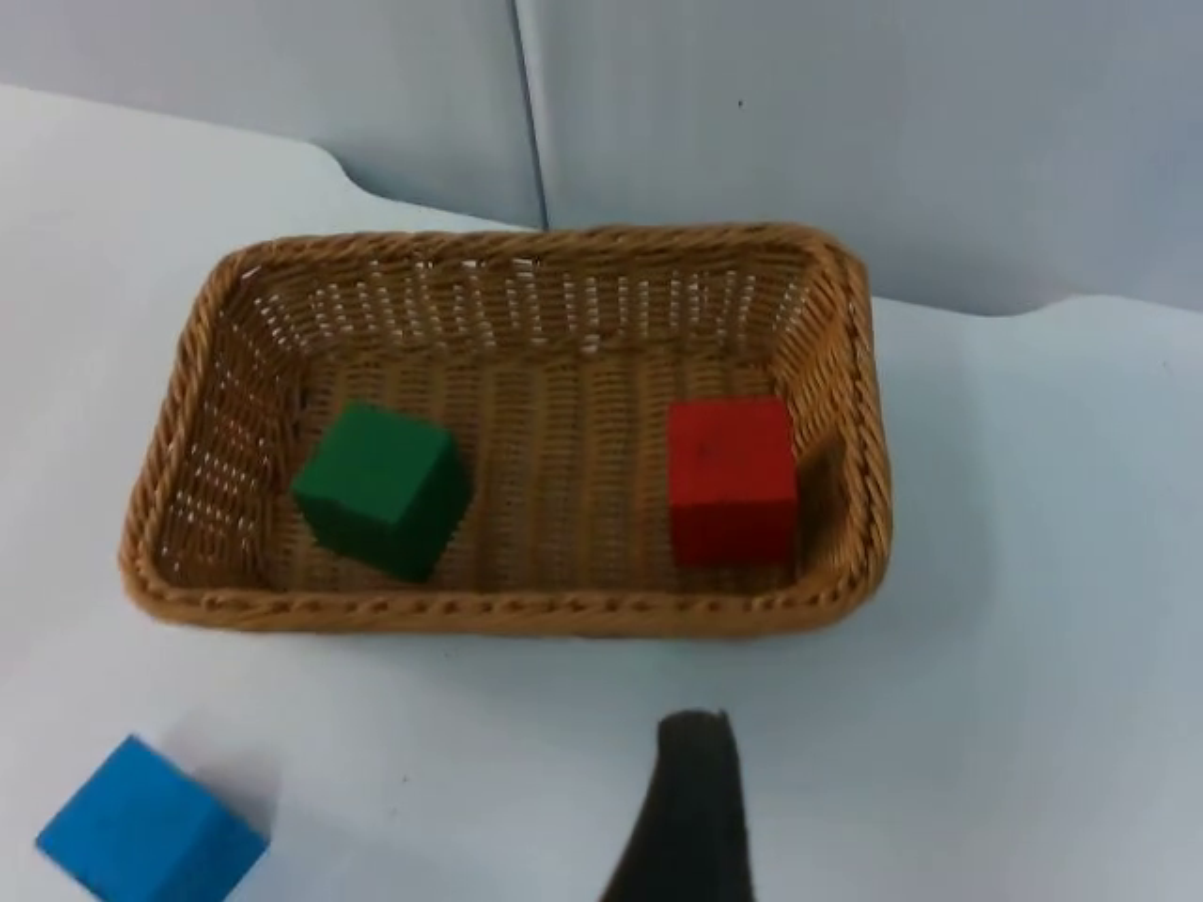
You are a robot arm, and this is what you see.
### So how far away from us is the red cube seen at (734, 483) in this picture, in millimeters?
About 440 mm.

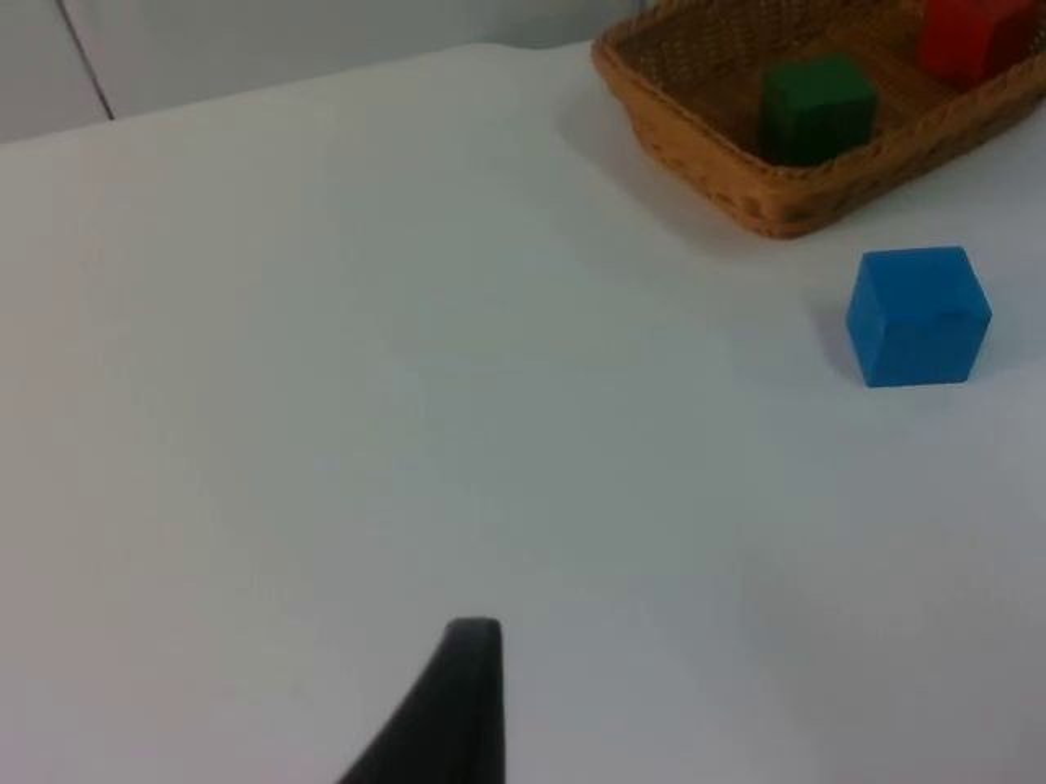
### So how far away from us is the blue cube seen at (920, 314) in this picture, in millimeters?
About 479 mm.

